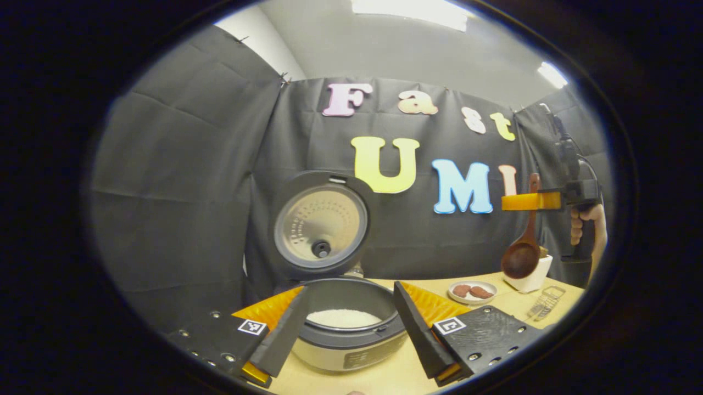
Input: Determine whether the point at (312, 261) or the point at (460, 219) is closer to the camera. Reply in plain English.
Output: The point at (312, 261).
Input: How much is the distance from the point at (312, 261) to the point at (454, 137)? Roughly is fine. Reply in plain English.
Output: My estimate is 105 cm.
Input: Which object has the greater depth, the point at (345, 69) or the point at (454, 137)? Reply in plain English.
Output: The point at (345, 69) is more distant.
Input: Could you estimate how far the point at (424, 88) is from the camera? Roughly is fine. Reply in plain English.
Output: Looks like 95 cm.
